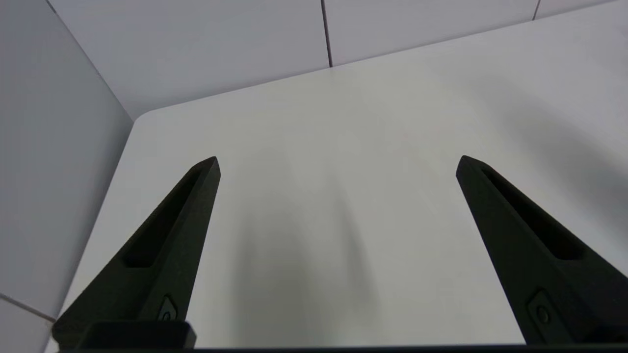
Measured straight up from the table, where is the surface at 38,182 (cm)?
Its height is 8.6 cm.
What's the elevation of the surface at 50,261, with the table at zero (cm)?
It's 3.3 cm up.
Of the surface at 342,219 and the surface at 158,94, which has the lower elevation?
The surface at 342,219 is lower.
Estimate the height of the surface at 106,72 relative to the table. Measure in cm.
It's 8.6 cm up.
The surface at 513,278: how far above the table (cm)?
Its height is 19.5 cm.
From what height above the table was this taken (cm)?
The camera is at 28.5 cm.
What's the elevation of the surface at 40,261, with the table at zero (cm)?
It's 4.4 cm up.
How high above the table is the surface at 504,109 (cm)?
Its height is 0.0 cm.
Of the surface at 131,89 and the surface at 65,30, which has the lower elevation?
The surface at 131,89 is lower.
